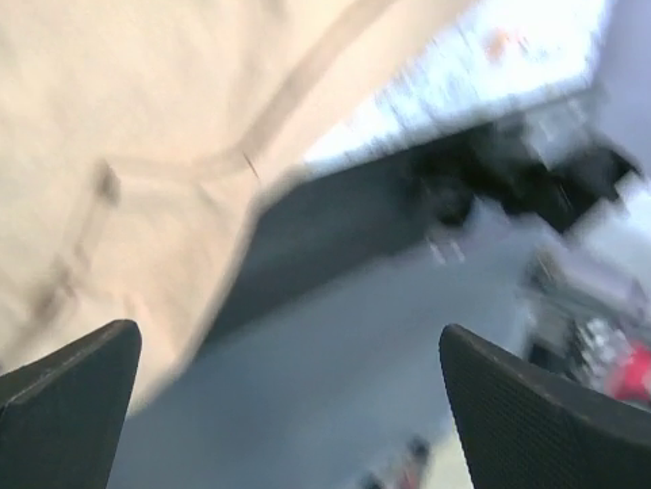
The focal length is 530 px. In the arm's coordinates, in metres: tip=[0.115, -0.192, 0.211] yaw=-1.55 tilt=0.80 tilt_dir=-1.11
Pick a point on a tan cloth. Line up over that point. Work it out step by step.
Tan cloth: pixel (91, 107)
Going straight down, the gripper lands at: (28, 155)
Error right in the image ≈ 0.037 m
Error up in the image ≈ 0.017 m
Image right, in the arm's axes = (cos(yaw), sin(yaw)) = (cos(-1.55), sin(-1.55)) = (0.021, -1.000)
Image up, in the arm's axes = (-sin(yaw), cos(yaw)) = (1.000, 0.021)
Move = error right × image right + error up × image up = 0.037 × (0.021, -1.000) + 0.017 × (1.000, 0.021) = (0.018, -0.037) m
New position = tip + move = (0.115, -0.192) + (0.018, -0.037) = (0.133, -0.229) m
Distance to move = √(0.018² + (-0.037)²) = 0.041 m
Lined up to begin with (within 0.02 m)? 0.041 ≥ 0.02, so no
